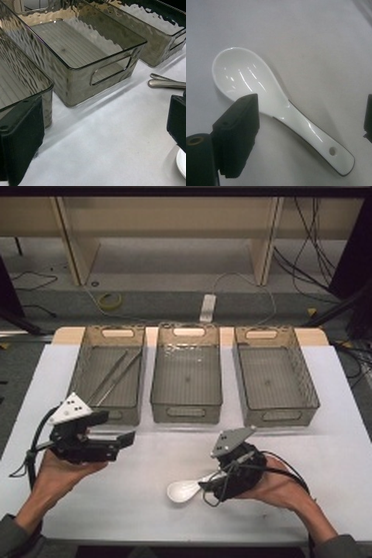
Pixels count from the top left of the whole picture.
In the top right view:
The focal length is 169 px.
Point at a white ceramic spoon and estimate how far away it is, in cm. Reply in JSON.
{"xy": [276, 104], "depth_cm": 14.0}
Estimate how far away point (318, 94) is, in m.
0.15
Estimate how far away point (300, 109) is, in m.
0.14
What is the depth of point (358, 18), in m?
0.18
